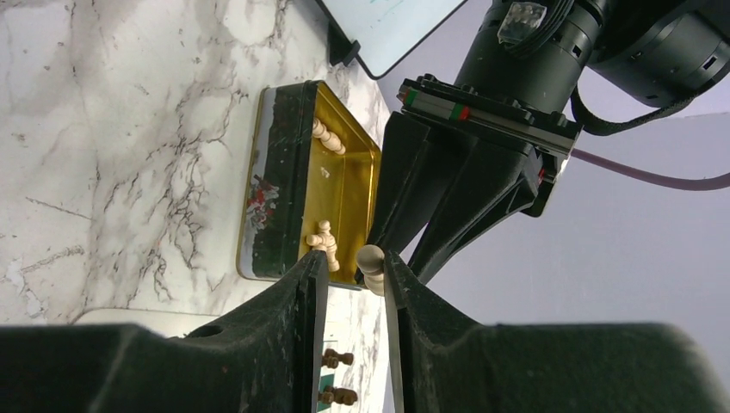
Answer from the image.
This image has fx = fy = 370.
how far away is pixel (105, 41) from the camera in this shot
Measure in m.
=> ~0.199 m.
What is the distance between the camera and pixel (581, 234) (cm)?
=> ~63.9 cm.
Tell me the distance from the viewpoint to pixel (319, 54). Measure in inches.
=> ~16.9 in.
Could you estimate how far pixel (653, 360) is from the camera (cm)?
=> ~3.2 cm.
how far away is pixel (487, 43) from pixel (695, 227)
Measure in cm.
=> ~61.4 cm.
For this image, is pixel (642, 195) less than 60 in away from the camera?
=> Yes.
